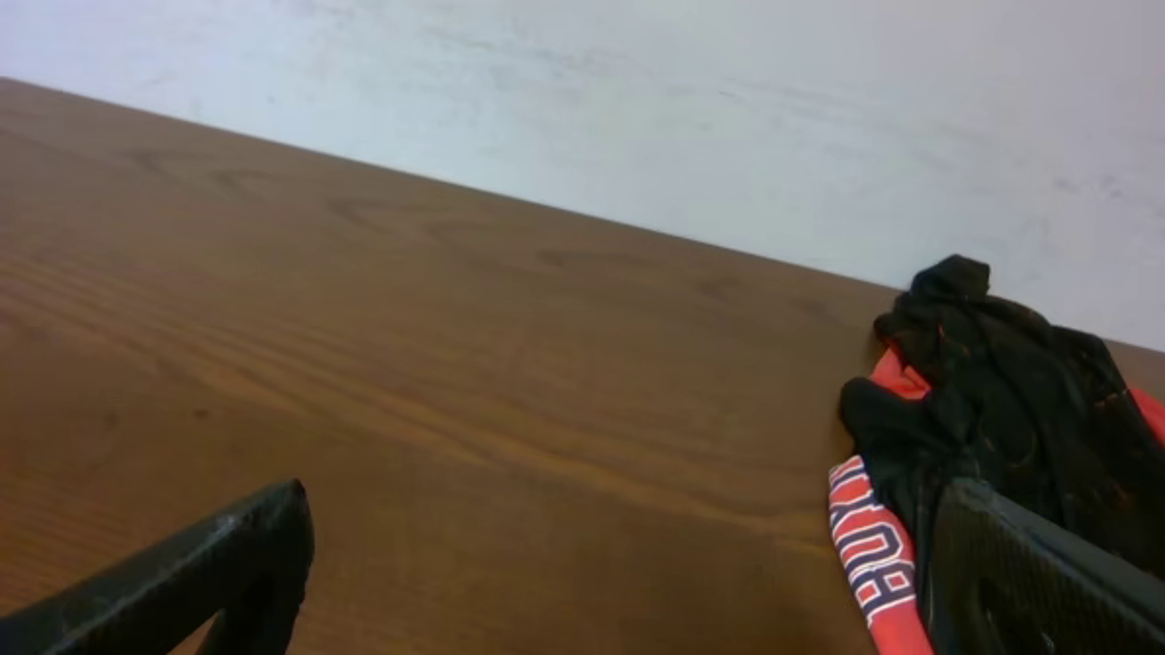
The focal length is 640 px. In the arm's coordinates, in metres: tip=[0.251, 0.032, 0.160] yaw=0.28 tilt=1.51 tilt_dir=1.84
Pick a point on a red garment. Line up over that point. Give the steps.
Red garment: at (866, 528)
Where the gripper would land: below the image
Gap right in the image ~ 0.147 m
Gap up in the image ~ 0.161 m
Image right, in the arm's axes = (cos(yaw), sin(yaw)) = (cos(0.28), sin(0.28)) = (0.961, 0.276)
Image up, in the arm's axes = (-sin(yaw), cos(yaw)) = (-0.276, 0.961)
Move = gap right * image right + gap up * image up = 0.147 * (0.961, 0.276) + 0.161 * (-0.276, 0.961) = (0.097, 0.195) m
Target = tip + move = (0.251, 0.032) + (0.097, 0.195) = (0.348, 0.227) m
Length of the move = sqrt(0.097**2 + 0.195**2) = 0.218 m
Lined up before the move (within 0.02 m)? 0.218 >= 0.02, so no
